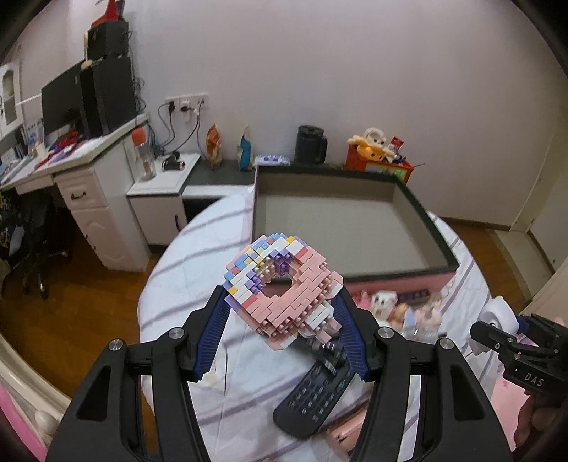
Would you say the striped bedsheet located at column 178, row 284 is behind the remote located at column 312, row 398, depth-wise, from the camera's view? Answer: Yes
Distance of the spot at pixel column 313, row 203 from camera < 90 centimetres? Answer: Yes
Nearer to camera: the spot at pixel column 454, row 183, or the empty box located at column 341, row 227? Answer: The empty box located at column 341, row 227
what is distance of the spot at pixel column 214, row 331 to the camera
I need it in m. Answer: 0.088 metres
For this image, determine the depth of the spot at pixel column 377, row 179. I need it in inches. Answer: 15.3 inches
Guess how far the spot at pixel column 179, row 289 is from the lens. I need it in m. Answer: 0.243 metres
